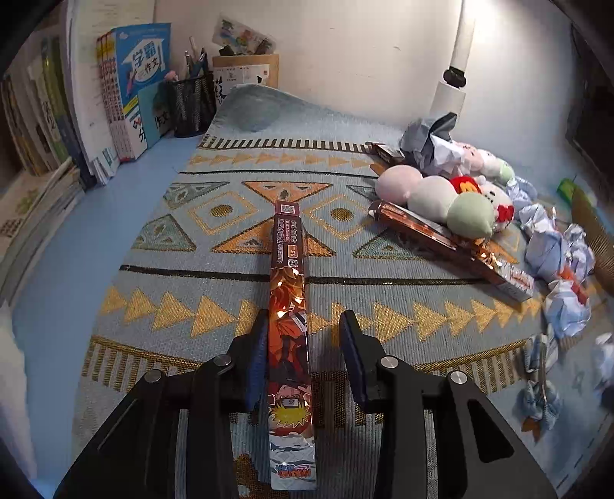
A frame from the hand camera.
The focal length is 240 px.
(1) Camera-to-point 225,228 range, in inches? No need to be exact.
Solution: 7 inches
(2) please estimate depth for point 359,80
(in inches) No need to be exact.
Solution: 12 inches
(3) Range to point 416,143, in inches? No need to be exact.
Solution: 8 inches
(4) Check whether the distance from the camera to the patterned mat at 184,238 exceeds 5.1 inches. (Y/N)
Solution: Y
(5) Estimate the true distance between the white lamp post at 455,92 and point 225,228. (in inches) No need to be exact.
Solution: 14 inches
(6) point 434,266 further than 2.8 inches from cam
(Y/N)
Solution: Y
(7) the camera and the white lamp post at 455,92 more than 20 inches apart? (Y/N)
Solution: N
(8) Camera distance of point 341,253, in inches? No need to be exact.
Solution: 6 inches
